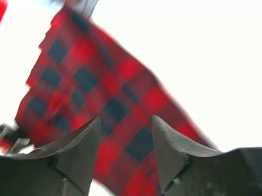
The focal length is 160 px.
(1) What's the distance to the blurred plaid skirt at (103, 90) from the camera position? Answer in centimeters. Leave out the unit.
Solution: 32.0
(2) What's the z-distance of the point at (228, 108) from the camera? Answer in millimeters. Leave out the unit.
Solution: 283
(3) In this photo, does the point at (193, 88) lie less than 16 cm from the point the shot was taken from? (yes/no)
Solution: no
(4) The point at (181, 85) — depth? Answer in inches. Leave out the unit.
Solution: 12.0
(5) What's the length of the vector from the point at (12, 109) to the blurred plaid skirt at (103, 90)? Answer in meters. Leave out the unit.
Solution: 0.305
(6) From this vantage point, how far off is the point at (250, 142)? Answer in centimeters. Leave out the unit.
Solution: 27.1
